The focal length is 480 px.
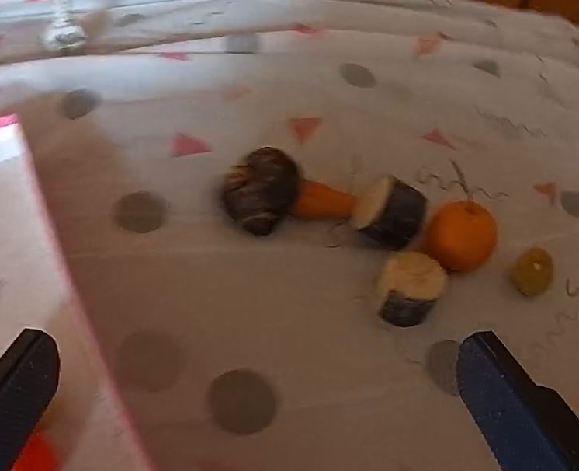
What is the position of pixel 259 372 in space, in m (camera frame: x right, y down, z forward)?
(-0.013, 0.061, 0.206)

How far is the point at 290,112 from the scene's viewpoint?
0.335 meters

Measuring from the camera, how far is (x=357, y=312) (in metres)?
0.235

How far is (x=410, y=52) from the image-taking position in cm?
38.3

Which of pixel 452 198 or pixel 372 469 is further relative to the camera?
pixel 452 198

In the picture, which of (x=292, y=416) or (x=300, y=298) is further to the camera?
(x=300, y=298)

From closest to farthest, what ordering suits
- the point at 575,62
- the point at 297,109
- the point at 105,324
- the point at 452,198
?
the point at 105,324, the point at 452,198, the point at 297,109, the point at 575,62

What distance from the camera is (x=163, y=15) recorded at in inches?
15.74

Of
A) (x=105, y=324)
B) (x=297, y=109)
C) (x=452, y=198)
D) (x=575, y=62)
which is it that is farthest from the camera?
(x=575, y=62)

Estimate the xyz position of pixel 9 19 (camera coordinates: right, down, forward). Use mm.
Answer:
(-283, -215, 386)

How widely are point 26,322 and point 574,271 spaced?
320mm

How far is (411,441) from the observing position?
19.2cm

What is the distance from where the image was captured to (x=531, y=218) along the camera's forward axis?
29.9cm

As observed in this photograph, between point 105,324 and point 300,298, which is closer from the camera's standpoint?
point 105,324

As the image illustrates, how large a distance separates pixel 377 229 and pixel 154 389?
135 millimetres

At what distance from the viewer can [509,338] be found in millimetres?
235

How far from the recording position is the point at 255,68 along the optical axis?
35.2cm

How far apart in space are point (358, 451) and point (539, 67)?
398mm

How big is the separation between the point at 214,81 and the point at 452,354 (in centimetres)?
25.0

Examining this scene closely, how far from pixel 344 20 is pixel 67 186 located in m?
0.303

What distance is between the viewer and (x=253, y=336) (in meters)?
0.217

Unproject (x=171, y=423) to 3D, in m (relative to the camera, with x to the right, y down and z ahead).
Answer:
(-0.047, 0.079, 0.183)

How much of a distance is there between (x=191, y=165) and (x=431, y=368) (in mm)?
180
